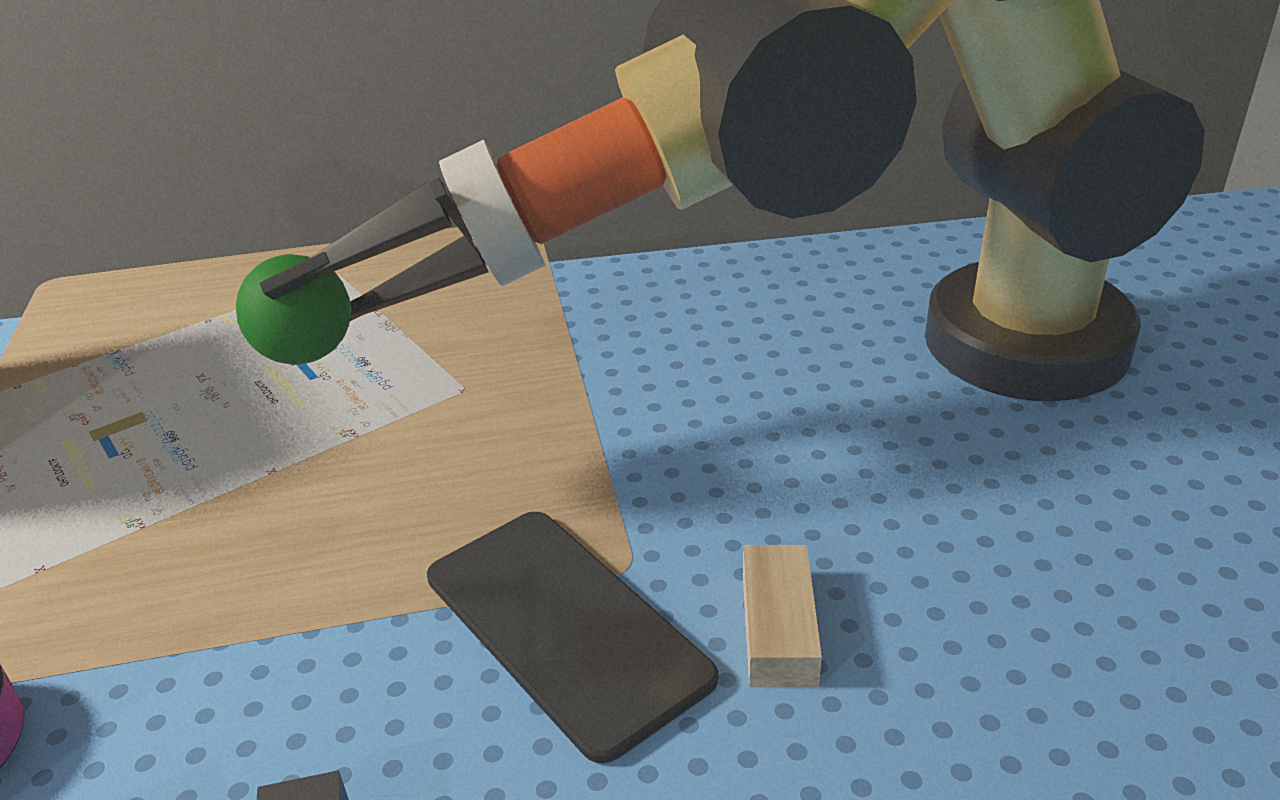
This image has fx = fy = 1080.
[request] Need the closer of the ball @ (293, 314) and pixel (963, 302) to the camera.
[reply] the ball @ (293, 314)
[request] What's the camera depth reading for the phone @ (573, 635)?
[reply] 54 centimeters
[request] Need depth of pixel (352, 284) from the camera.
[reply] 85 centimeters
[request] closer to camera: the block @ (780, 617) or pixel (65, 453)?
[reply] the block @ (780, 617)
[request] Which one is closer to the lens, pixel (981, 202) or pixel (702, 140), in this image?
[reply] pixel (702, 140)
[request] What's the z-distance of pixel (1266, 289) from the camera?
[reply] 79 centimeters
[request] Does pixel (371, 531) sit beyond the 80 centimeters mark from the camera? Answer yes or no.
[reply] no
